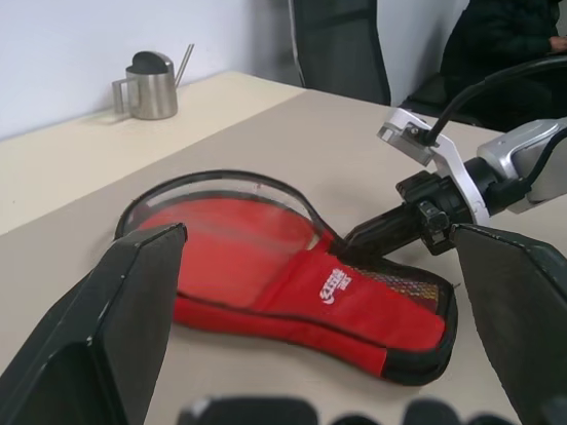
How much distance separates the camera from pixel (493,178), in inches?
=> 12.3
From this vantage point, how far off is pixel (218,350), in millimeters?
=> 281
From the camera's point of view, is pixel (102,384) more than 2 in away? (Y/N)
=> Y.
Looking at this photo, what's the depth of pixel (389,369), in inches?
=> 10.3
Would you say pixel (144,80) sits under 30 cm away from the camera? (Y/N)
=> N.
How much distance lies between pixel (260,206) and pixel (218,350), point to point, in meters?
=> 0.169
